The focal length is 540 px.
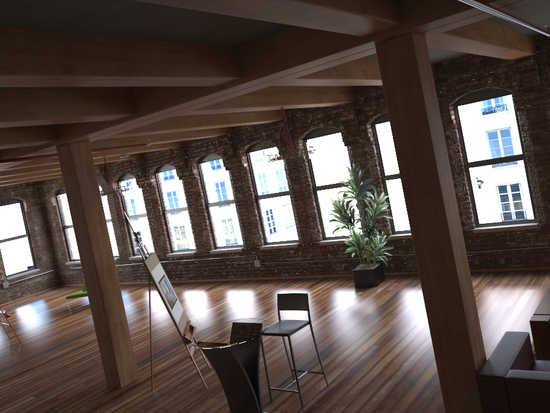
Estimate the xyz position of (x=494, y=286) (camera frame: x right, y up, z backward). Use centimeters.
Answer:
(315, -114, -775)

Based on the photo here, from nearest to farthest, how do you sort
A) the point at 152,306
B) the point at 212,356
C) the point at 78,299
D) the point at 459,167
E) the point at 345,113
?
the point at 212,356 → the point at 459,167 → the point at 345,113 → the point at 152,306 → the point at 78,299

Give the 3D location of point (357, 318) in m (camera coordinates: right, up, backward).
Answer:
(1.15, -1.56, -7.54)

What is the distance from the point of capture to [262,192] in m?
11.2

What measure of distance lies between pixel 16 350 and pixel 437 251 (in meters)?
8.36

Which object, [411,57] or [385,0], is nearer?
[385,0]

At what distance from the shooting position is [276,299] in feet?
31.2

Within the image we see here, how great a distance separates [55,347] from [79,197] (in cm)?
393

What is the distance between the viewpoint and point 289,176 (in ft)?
34.4

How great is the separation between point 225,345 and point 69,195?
322 centimetres

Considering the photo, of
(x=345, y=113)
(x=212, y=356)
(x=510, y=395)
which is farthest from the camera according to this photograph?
(x=345, y=113)

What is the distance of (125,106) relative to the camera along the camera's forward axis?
5.35 meters

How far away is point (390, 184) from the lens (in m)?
9.45

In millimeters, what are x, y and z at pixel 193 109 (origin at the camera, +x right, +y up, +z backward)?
(-862, 1032, -5631)

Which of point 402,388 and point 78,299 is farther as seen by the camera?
point 78,299

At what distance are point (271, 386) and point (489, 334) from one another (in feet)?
8.23

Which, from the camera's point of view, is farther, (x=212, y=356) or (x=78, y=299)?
(x=78, y=299)

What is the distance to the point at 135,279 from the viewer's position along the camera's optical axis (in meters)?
13.9

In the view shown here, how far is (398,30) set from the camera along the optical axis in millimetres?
3712

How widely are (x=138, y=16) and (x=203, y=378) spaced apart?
460 centimetres

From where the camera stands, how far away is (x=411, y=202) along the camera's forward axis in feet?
13.2

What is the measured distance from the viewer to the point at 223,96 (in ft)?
16.9

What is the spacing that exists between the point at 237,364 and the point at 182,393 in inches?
67.6
